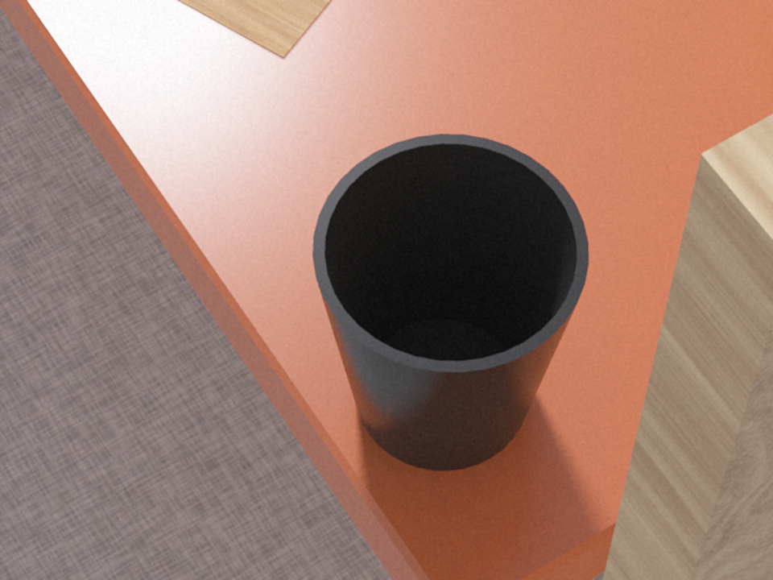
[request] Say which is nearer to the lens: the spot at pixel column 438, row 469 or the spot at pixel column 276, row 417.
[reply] the spot at pixel column 438, row 469
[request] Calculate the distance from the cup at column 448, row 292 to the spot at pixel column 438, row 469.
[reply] 4.9 cm
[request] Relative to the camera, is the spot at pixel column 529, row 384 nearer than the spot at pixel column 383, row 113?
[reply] yes
